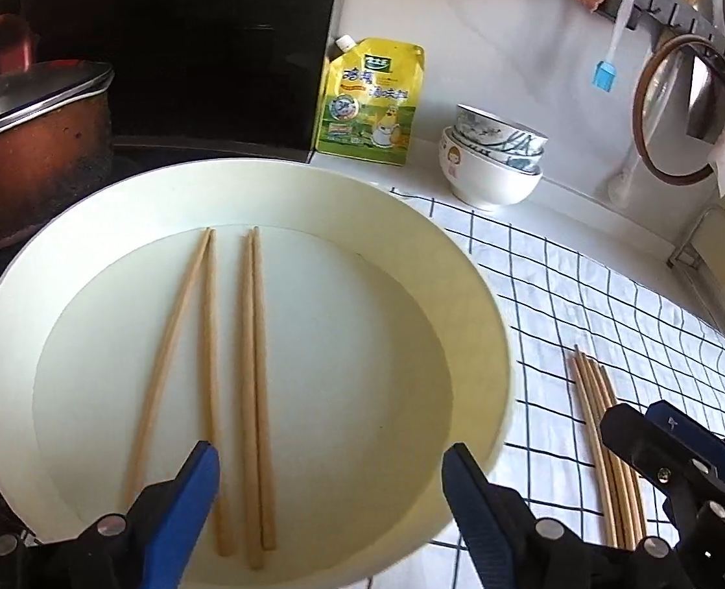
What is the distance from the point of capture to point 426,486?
0.608ft

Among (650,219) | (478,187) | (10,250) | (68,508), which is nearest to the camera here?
(68,508)

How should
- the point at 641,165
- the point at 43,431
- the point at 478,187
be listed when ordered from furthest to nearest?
1. the point at 641,165
2. the point at 478,187
3. the point at 43,431

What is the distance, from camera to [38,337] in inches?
7.23

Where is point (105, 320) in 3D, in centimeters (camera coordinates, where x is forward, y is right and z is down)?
(21.5, -16.3, 1.2)

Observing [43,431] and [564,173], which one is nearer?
[43,431]

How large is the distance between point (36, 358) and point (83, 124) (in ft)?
0.528

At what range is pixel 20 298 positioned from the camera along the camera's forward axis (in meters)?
0.166

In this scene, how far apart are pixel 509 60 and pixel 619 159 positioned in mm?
233

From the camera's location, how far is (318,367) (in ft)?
0.749

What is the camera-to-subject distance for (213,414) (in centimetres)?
18.5

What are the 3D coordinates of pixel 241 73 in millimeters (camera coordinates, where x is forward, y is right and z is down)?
(414, -138, -273)

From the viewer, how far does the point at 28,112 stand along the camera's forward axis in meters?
0.156

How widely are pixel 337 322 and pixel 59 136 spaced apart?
22.9cm

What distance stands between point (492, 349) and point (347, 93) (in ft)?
1.336

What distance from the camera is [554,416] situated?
10.53 inches

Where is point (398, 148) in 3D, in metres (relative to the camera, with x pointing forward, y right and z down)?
(0.515, 0.051, -0.200)

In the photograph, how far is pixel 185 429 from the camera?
0.593 feet

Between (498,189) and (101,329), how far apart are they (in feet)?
1.395

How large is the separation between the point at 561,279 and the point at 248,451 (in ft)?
1.221

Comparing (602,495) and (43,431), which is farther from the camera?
(602,495)

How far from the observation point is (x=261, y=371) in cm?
21.2

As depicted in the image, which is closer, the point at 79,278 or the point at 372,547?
the point at 372,547
